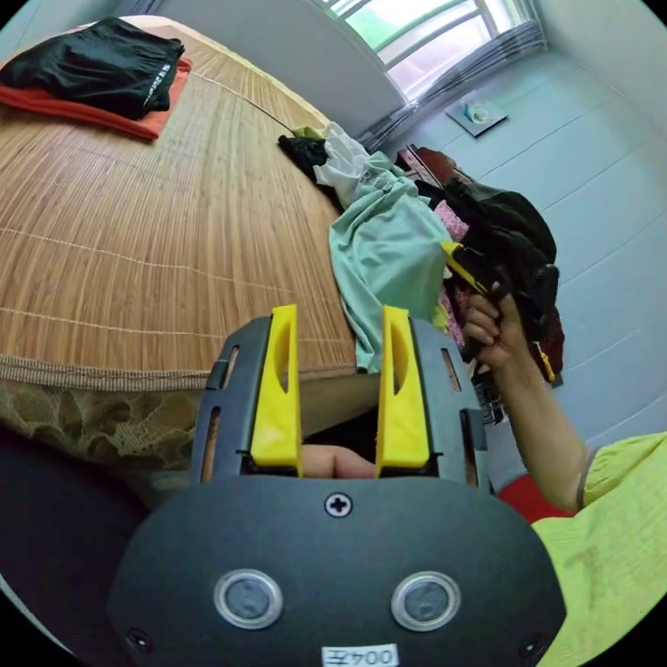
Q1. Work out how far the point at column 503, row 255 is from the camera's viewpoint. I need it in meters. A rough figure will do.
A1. Somewhere near 0.76 meters.

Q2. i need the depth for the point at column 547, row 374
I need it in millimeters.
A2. Roughly 1317 millimeters from the viewpoint.

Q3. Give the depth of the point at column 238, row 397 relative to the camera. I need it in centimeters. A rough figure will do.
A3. The depth is 8 centimeters.

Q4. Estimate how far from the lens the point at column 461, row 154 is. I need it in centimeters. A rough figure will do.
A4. 182 centimeters, roughly.

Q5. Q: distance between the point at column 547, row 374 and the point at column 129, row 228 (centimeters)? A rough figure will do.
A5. Straight line: 208 centimeters.

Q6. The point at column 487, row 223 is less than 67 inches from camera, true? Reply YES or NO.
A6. YES

